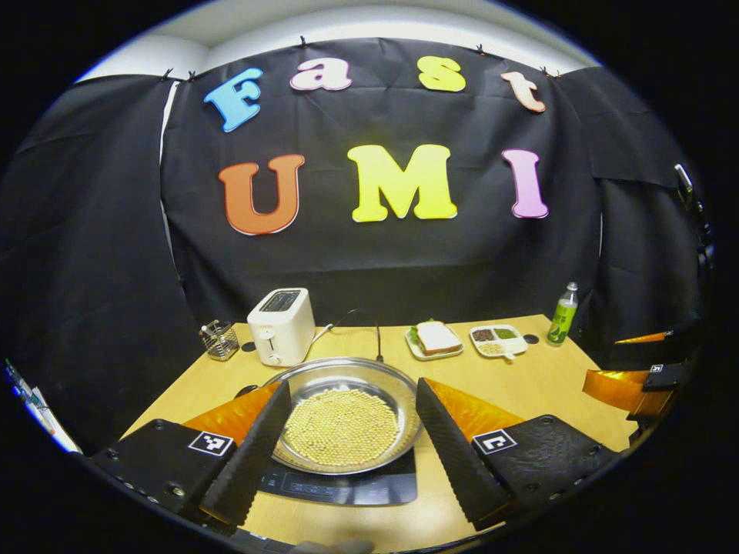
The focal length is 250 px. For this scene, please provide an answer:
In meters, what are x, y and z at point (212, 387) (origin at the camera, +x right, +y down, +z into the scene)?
(-0.373, 0.300, 0.442)

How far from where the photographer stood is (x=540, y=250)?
744 mm

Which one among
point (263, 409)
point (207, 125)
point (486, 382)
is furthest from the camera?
point (207, 125)

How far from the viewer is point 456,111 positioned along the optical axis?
62.7cm

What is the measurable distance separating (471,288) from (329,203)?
0.569m

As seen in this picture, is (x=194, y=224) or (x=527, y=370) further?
(x=194, y=224)

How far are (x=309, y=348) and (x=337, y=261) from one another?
317 millimetres

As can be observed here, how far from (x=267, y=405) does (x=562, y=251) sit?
3.392 ft

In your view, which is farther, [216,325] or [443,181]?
[443,181]

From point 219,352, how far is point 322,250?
0.467 m

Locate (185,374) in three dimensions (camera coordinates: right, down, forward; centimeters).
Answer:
(-48.1, 29.2, 46.5)

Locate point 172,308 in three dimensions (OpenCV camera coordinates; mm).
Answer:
(-714, 130, 674)

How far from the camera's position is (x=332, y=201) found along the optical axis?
2.379 feet

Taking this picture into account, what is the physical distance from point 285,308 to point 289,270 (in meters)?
0.230

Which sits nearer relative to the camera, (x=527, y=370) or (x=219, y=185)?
(x=527, y=370)

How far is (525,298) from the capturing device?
2.633 feet

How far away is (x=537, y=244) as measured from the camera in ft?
2.419

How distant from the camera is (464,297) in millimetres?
808

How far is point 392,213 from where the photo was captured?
0.740 meters

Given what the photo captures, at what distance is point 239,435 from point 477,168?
88.2 cm

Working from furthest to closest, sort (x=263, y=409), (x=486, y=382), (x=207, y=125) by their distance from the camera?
(x=207, y=125) → (x=486, y=382) → (x=263, y=409)

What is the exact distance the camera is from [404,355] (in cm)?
59.9

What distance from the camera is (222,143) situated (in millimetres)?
627
